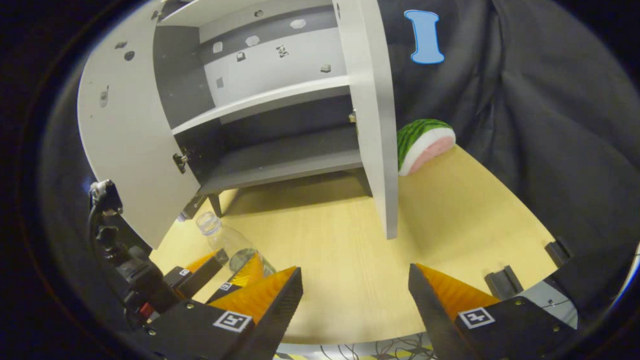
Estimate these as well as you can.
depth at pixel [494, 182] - 17.8in
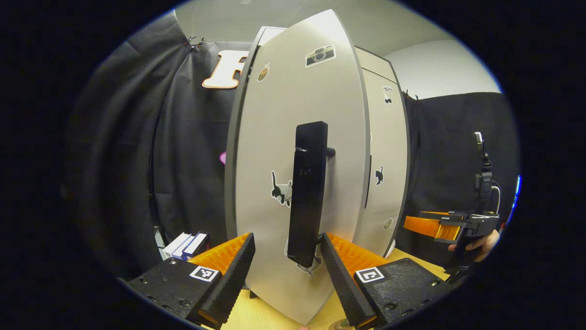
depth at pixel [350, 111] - 5.4in
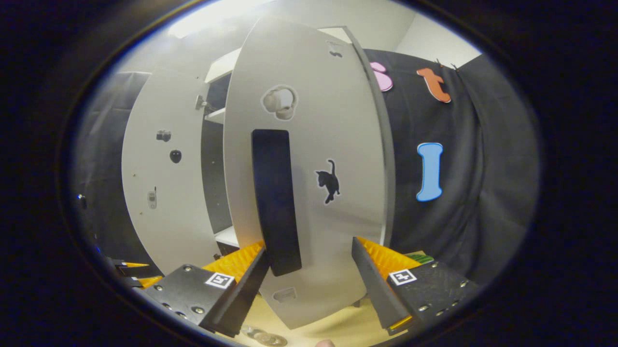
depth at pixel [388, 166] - 9.9in
